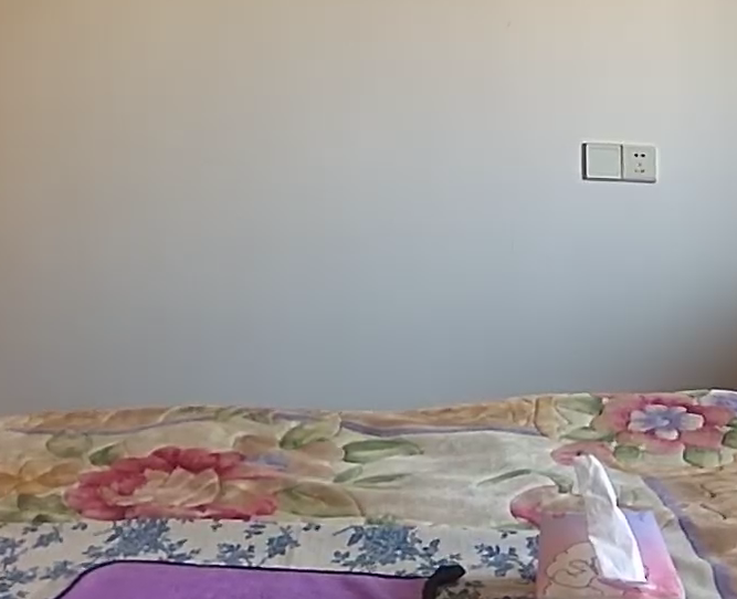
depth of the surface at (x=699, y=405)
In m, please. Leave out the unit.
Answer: 1.01
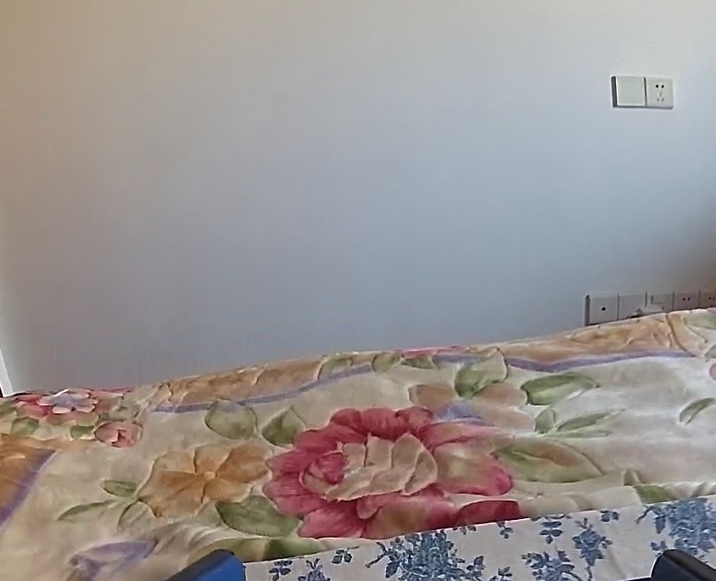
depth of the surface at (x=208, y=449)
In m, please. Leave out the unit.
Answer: 0.70
